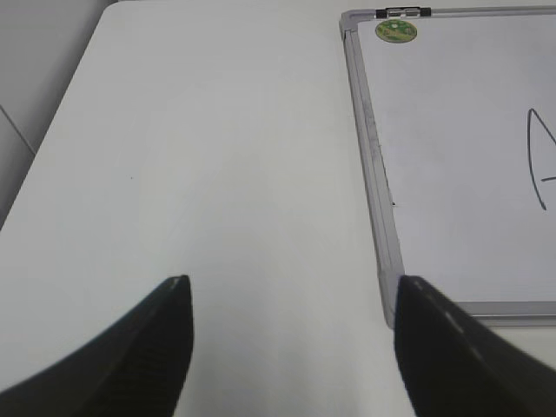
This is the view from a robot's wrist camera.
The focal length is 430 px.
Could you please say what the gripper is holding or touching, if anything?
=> Nothing that can be seen.
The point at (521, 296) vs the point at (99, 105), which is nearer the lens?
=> The point at (521, 296).
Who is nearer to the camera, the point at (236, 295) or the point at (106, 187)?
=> Should be the point at (236, 295).
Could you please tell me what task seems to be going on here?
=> The task seems to involve drawing, writing or wiping on a whiteboard, though no action is clearly under way.
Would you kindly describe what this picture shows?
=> A grey-framed whiteboard with black marker strokes and a small green oval item near its top left corner lies on a plain white surface, with two dark, blurry gripper fingertips at the bottom edge.
